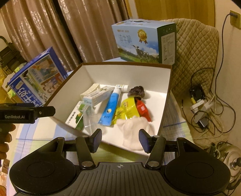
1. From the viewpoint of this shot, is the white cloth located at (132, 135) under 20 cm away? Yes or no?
no
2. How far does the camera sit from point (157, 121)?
approximately 32.5 cm
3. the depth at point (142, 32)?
approximately 34.9 cm
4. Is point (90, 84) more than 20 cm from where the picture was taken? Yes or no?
yes
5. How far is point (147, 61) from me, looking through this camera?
approximately 44.7 cm
